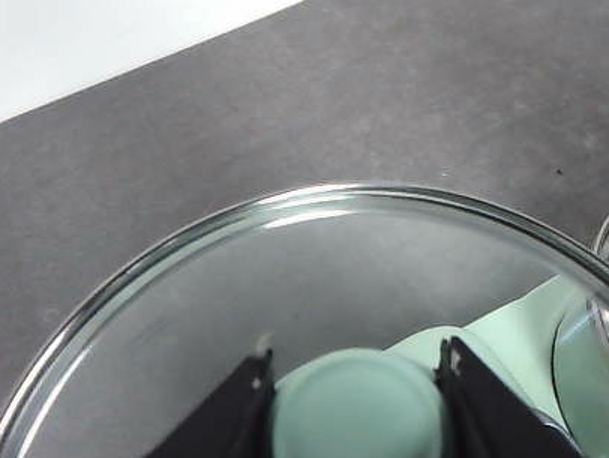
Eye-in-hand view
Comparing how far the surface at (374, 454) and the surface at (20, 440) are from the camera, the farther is the surface at (20, 440).
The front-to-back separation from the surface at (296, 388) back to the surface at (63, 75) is 48.4 cm.
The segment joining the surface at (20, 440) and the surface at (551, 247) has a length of 12.8 cm.
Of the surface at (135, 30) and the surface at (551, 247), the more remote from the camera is the surface at (135, 30).
